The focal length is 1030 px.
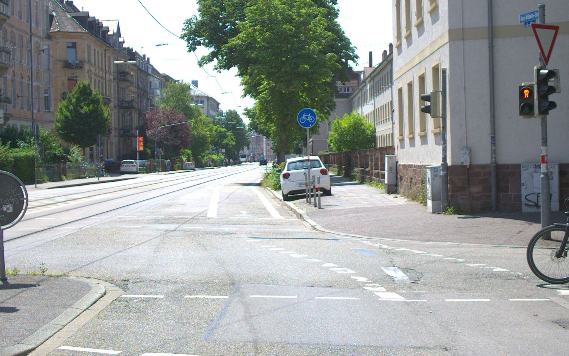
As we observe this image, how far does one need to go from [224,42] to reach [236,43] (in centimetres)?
255

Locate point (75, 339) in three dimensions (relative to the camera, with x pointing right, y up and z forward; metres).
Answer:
(-1.75, -1.35, 8.66)

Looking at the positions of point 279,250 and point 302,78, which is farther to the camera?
point 302,78

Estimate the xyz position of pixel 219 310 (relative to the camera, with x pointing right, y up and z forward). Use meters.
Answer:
(-0.66, -1.33, 10.36)

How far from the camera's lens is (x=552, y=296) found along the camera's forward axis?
38.0 feet

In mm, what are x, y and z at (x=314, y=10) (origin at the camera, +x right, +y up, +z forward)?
(1545, 8422, 52258)

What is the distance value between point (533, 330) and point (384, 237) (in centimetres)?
1094

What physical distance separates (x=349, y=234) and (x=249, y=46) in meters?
39.2

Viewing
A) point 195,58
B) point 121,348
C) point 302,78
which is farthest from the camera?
point 195,58

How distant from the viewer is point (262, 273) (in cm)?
1352

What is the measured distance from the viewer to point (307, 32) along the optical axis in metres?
51.8

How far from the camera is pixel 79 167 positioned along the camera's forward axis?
255 ft

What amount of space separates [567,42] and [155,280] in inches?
522

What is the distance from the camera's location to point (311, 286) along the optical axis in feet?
40.5

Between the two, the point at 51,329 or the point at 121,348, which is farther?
the point at 51,329

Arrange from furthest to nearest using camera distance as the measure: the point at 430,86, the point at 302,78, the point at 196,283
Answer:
the point at 302,78 > the point at 430,86 > the point at 196,283

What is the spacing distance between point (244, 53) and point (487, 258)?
43794 millimetres

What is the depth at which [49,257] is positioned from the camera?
15.5m

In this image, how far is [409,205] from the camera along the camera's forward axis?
90.7 feet

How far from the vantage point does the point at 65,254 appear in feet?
53.1

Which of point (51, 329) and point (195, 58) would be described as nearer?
point (51, 329)

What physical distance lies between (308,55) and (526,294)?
1586 inches

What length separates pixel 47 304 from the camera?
10430 millimetres
